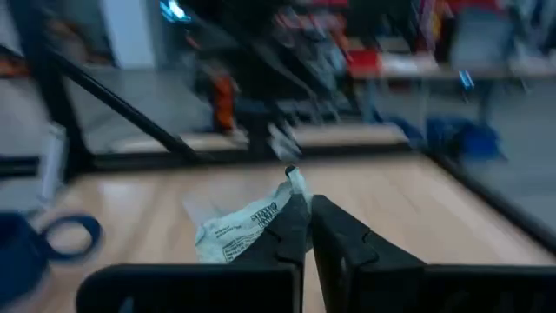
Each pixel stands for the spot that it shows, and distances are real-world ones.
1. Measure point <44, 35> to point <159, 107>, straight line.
About 125.1 in.
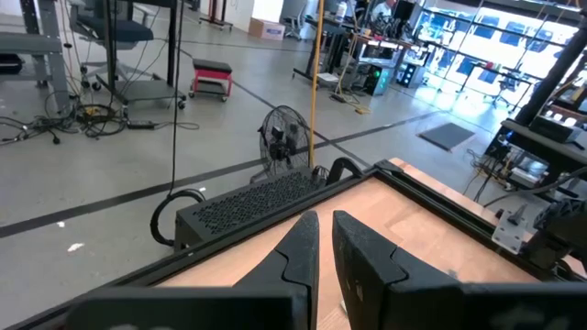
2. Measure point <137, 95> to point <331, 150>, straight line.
About 71.3 in.
